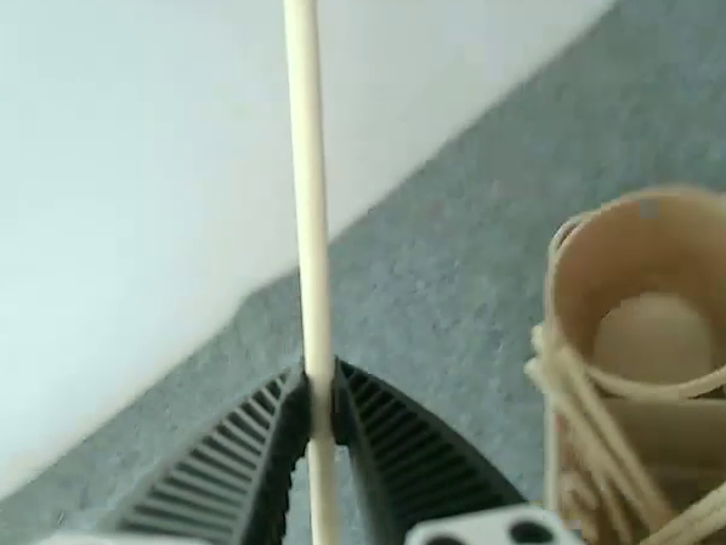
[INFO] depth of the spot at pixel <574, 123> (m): 0.44
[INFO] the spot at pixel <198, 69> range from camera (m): 0.39
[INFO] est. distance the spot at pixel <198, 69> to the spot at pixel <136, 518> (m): 0.37
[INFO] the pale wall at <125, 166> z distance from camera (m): 0.43
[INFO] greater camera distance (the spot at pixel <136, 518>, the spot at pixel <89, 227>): spot at pixel <89, 227>
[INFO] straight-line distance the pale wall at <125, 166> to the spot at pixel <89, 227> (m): 0.07
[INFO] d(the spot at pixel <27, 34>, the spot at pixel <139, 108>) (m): 0.08
